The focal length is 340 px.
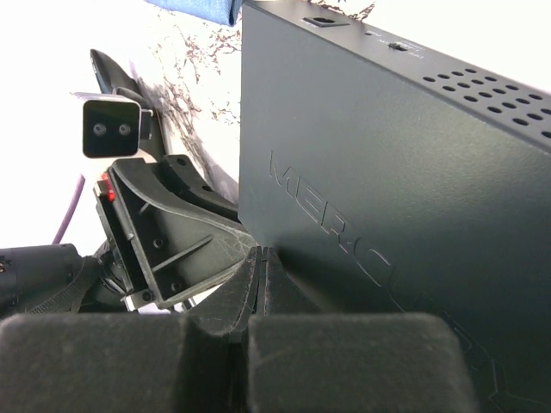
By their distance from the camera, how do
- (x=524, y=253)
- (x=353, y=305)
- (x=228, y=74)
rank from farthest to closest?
(x=228, y=74), (x=353, y=305), (x=524, y=253)

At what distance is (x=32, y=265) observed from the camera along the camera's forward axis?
23.4 centimetres

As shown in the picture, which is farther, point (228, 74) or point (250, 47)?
point (228, 74)

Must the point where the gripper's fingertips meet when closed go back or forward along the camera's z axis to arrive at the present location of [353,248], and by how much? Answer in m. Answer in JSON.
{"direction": "back", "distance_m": 0.050}

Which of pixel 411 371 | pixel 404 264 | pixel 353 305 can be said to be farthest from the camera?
pixel 353 305

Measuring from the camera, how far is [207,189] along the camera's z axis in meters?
0.235

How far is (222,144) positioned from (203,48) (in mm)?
61

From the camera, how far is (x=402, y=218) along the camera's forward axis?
0.079 meters

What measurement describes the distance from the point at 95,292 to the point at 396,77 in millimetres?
287

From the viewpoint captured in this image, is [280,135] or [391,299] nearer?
[391,299]

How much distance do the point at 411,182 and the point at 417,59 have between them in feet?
0.096

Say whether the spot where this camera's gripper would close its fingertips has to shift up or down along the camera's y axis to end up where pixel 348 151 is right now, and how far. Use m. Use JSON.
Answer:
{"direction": "up", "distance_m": 0.034}

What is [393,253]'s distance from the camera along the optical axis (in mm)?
85

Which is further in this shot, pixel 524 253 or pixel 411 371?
pixel 524 253

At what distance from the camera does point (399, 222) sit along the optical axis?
8.1 centimetres

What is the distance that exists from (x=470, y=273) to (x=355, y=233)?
0.109 feet

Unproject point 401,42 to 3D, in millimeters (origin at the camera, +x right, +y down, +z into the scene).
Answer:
(32, -43, 88)

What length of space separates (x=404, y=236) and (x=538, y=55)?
0.152 ft

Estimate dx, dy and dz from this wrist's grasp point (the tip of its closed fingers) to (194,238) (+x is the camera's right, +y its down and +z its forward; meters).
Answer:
(-0.043, -0.002, 0.048)

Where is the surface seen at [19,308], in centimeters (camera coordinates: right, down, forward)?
(-17.4, 6.7, 22.5)

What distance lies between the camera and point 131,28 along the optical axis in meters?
0.346

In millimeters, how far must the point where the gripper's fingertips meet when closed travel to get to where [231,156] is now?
96

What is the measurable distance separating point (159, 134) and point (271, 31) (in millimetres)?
287

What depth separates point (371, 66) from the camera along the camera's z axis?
74 millimetres

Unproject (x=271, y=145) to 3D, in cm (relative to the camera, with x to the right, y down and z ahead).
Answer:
(-0.2, -2.2, 12.2)

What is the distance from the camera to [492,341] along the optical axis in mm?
68

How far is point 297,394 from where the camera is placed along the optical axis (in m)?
0.029
